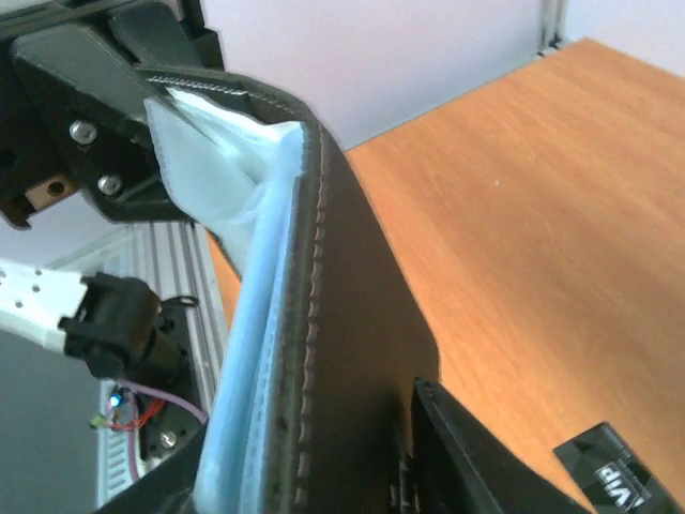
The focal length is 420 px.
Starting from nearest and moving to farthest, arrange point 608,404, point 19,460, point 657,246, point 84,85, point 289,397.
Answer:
1. point 289,397
2. point 84,85
3. point 608,404
4. point 657,246
5. point 19,460

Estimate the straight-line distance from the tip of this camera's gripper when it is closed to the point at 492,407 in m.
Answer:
0.337

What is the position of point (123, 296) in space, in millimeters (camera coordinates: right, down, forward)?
(-209, 41, 405)

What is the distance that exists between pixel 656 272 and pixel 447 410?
45.8 cm

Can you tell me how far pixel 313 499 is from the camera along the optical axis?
0.051 metres

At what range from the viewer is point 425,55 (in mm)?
697

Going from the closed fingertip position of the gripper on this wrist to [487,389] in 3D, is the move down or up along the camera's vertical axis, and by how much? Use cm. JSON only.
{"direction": "down", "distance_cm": 9.3}

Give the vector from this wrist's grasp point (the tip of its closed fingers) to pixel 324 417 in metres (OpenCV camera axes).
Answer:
(-0.003, -0.011, -0.038)

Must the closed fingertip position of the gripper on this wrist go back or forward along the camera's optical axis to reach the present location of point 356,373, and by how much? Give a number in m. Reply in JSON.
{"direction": "back", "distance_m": 0.025}

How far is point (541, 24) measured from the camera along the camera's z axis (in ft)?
2.407

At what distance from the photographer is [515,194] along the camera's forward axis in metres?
0.530

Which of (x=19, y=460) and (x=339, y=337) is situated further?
(x=19, y=460)

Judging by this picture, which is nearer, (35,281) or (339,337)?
(339,337)

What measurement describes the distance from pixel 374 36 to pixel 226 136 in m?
0.625

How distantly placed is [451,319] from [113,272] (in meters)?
0.509

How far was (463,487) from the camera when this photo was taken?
0.181 feet

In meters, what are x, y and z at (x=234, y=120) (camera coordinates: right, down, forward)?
(-0.026, -0.033, 0.102)

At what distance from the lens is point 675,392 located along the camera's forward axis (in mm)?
351

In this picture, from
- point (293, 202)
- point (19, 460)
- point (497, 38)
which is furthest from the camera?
point (497, 38)

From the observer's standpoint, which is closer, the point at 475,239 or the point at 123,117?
the point at 123,117

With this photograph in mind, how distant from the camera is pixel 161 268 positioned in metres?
0.623

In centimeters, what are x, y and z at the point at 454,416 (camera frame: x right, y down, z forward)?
(1.9, 2.7, 7.0)

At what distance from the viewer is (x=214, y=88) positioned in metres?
0.108

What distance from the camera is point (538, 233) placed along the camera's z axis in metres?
0.485

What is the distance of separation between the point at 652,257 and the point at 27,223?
0.519 meters

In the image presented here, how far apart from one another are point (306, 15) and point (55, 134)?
54.7 cm

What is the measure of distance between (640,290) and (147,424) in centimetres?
53.0
